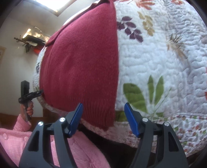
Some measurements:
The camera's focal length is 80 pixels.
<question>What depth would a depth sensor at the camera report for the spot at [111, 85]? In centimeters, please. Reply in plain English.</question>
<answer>Somewhere near 13.1 centimetres.</answer>
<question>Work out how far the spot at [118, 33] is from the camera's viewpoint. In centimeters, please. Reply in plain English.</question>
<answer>Roughly 14.3 centimetres.</answer>
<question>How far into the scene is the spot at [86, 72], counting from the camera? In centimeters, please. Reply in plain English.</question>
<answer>Around 15.8 centimetres.</answer>
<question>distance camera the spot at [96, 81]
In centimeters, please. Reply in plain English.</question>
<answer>14.5 centimetres.</answer>
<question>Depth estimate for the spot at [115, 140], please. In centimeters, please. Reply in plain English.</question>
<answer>18.0 centimetres from the camera.</answer>
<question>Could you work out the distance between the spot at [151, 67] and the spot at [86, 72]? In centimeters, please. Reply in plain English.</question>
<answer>Around 13.2 centimetres.</answer>
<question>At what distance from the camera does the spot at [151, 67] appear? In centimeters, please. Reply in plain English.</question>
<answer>The depth is 13.4 centimetres.</answer>
